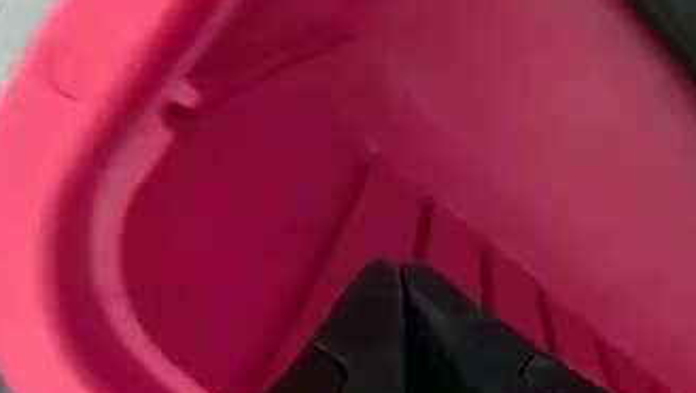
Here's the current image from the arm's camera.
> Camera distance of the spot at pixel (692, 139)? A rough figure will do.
11 in
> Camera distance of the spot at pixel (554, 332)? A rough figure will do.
12 in
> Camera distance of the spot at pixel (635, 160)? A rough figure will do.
12 in
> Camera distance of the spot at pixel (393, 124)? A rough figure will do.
12 in
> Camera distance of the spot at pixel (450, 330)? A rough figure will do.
3 in
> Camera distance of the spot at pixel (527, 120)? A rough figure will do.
12 in
